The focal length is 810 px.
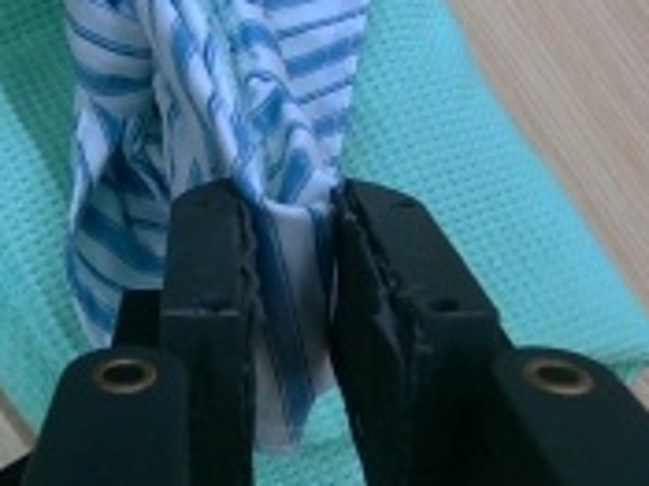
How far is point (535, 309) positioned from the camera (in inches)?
6.43

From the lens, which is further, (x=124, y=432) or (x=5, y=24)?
(x=5, y=24)

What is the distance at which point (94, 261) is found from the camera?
0.13m

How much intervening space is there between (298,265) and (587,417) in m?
0.04

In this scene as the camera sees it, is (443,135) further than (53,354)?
Yes

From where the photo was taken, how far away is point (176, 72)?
0.09 metres

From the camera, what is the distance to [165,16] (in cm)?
9.5

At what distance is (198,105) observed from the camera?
9.2 cm

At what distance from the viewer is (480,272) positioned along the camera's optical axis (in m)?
0.16

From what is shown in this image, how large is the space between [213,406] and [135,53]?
0.174 feet

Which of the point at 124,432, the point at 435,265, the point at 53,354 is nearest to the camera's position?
the point at 124,432

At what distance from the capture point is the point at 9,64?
157 millimetres

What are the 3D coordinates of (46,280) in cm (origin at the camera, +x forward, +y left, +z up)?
(14.5, 5.2, -0.7)

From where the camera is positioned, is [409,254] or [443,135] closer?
[409,254]

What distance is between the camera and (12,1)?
0.16 m

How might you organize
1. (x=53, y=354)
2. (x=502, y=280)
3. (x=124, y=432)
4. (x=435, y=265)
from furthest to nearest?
(x=502, y=280), (x=53, y=354), (x=435, y=265), (x=124, y=432)

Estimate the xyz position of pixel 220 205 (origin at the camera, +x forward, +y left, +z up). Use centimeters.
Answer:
(8.6, 1.1, 0.4)

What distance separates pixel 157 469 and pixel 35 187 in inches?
4.18

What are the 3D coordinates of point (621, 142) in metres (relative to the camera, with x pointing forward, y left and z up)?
(0.213, -0.074, 0.026)

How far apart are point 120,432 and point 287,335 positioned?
37 millimetres

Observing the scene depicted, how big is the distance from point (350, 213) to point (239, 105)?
18mm

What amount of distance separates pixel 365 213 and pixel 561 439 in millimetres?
36

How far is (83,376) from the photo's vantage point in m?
0.06
